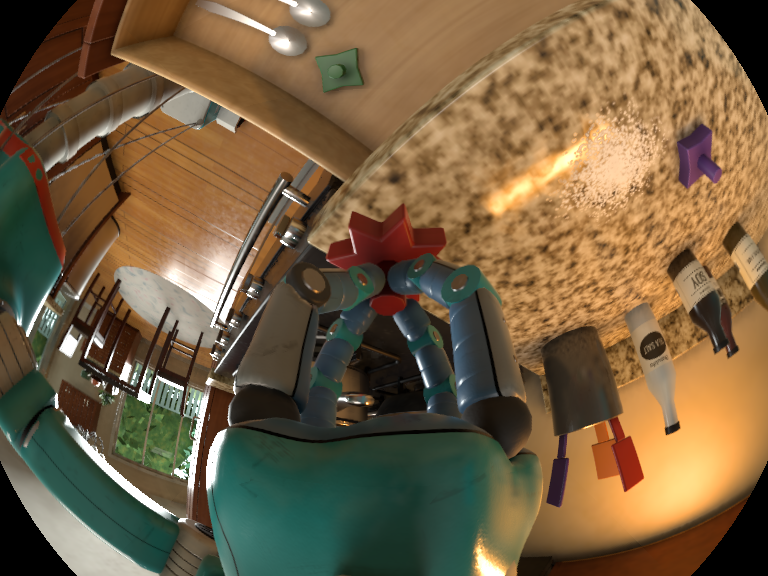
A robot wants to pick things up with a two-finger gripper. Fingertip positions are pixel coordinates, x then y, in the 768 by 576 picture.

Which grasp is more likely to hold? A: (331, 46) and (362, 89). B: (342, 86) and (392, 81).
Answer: A

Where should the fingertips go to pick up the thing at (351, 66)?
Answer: [[314, 69], [364, 62]]

